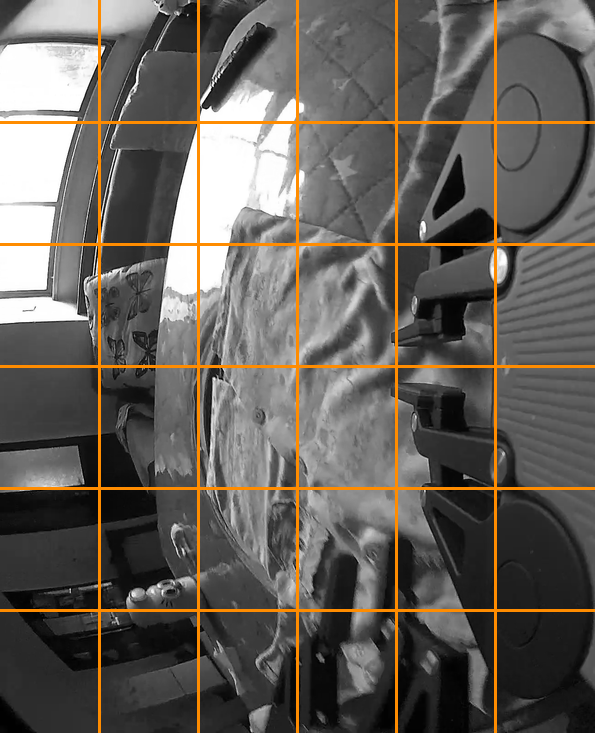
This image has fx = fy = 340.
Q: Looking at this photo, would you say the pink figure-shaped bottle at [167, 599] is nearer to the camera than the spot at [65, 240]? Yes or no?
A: Yes
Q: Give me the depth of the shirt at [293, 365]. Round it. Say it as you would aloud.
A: Twenty-six centimetres
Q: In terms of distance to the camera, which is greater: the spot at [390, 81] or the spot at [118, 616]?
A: The spot at [118, 616]
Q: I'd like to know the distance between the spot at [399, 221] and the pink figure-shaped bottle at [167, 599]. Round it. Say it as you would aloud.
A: Sixty-seven centimetres
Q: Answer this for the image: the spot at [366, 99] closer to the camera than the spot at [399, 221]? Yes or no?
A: No
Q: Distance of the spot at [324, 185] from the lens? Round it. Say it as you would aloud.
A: Twenty-two centimetres
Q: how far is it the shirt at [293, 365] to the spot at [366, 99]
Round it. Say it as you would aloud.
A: Twenty-one centimetres
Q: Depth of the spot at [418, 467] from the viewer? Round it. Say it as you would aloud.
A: Seventeen centimetres
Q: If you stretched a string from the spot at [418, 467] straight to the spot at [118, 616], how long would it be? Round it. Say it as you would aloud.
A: Four hundred seventy-one centimetres
